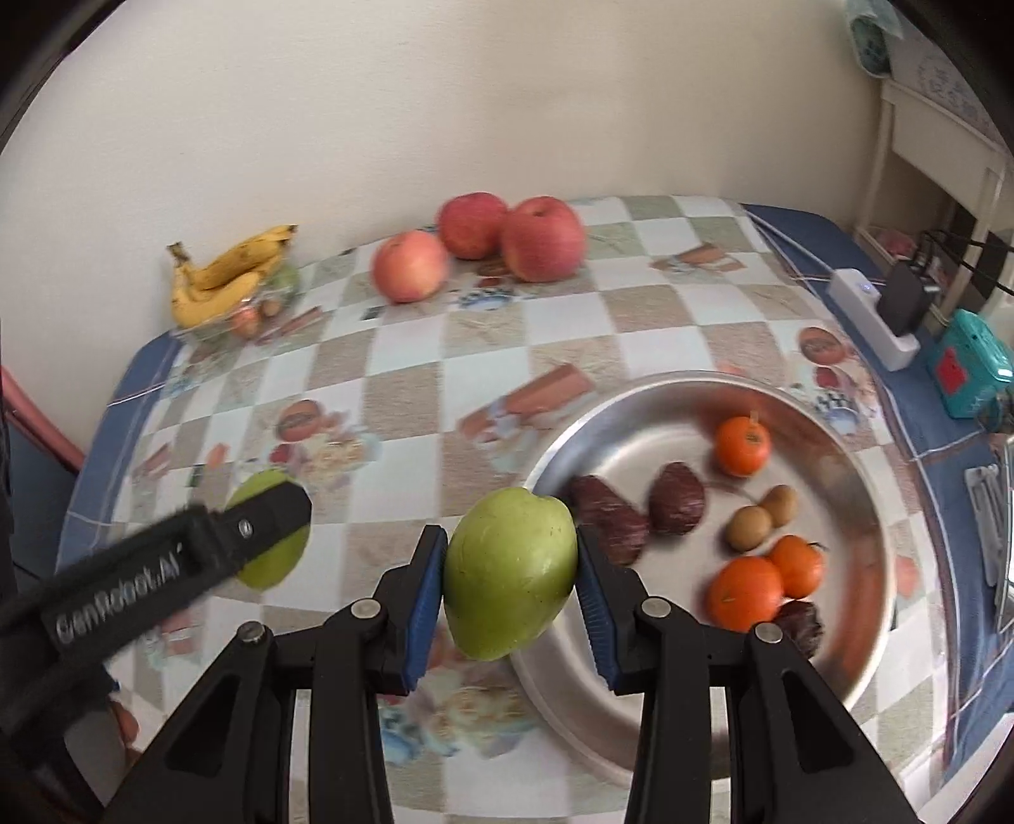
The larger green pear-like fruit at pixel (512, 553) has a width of 4 cm.
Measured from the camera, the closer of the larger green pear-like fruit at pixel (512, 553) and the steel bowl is the larger green pear-like fruit.
